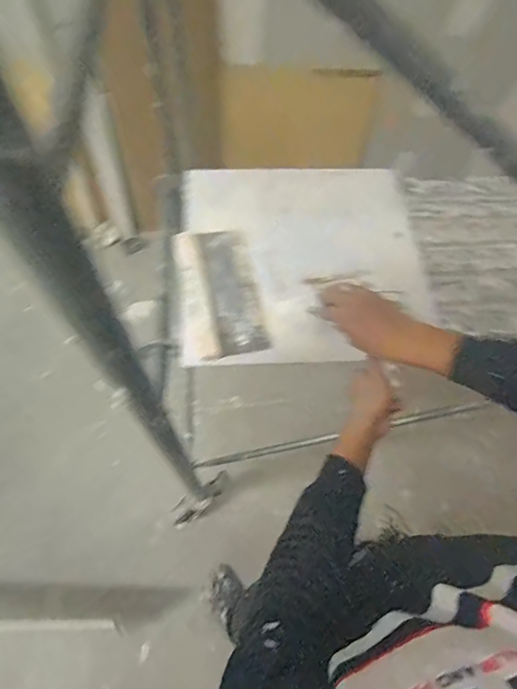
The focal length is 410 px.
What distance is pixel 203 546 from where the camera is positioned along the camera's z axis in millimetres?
1391

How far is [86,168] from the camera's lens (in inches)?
63.85

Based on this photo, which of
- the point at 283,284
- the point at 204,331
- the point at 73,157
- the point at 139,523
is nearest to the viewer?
the point at 204,331

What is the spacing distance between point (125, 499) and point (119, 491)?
3.4 cm

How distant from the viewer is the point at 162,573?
1367mm

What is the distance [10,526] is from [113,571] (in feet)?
1.203

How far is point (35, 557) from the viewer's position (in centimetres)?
132.7

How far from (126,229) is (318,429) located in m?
1.211

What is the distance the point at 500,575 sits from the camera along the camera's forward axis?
32.8cm

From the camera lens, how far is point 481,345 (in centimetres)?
47.7

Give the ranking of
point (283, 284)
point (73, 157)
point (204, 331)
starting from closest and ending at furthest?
point (204, 331), point (283, 284), point (73, 157)

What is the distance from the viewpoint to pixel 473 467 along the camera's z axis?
149.6 cm

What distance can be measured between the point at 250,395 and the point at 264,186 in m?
0.949

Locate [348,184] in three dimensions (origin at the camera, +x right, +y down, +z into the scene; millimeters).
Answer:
(167, -298, 760)

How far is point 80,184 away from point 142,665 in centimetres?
171.9

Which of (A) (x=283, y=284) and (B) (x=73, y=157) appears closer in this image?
(A) (x=283, y=284)

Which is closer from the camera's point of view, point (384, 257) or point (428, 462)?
point (384, 257)

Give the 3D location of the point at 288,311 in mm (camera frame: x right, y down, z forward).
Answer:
(51, -56, 684)

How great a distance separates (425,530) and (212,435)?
0.807 m

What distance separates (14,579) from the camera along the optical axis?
1.288m

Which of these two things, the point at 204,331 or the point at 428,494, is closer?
the point at 204,331

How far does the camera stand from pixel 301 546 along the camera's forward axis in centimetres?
46.1

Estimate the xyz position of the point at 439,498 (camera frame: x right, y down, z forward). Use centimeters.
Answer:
(64.2, 54.8, 145.5)
